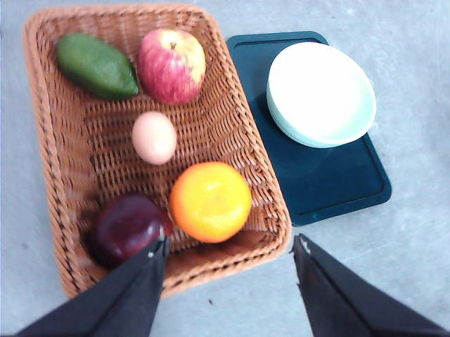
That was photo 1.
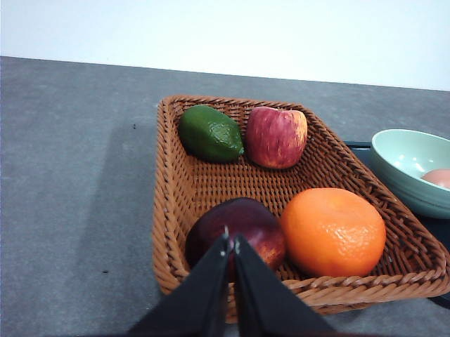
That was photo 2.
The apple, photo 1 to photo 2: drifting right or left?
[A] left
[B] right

B

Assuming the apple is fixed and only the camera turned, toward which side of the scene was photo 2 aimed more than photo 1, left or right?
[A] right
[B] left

B

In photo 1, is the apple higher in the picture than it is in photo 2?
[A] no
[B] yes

B

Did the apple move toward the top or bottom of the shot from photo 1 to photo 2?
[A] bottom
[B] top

A

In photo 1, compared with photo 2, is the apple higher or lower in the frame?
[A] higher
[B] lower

A

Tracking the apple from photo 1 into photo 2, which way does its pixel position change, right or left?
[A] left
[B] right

B

